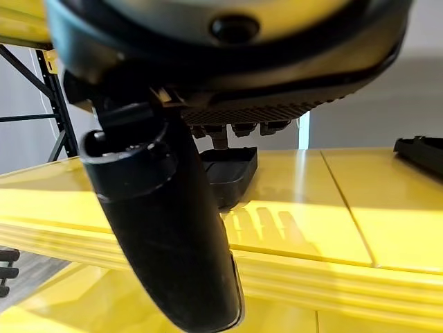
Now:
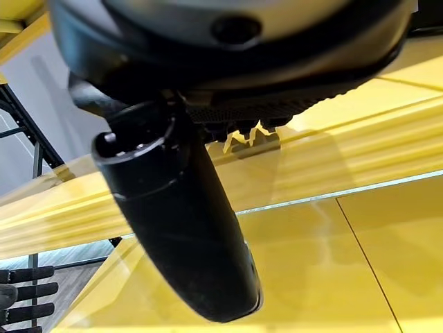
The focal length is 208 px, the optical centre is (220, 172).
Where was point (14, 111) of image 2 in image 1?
[54, 99]
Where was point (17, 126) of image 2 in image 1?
[52, 112]
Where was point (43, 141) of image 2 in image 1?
[69, 130]
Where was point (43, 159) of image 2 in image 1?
[63, 147]
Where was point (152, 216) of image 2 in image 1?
on the gripper
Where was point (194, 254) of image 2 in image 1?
on the gripper
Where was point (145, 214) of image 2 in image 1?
on the gripper
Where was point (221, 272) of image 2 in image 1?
on the gripper
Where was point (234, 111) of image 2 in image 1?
on the gripper
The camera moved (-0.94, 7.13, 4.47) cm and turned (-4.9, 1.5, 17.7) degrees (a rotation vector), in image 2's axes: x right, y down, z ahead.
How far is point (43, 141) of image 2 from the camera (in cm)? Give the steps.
Match in image 1: (69, 130)
Lens distortion: small
Corrected for the turn = (69, 130) rotated by (4.9, -1.5, -17.7) degrees = (50, 161)
Disparity in y = 161 - 141 = 20 px
Pixels from centre = 161 - 172 = -11 px
Depth = (focal length · move down - pixels from centre · move ahead) / disparity = (208 · 7.13 - (-11) · 4.47) / 20 = (1483.04 - (-49.17)) / 20 = 1532.21 / 20 = 76.6 cm
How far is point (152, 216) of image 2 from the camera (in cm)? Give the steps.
Match in image 1: it moves with the camera, so can't triangulate
Depth by eye ≈ 6.6 cm
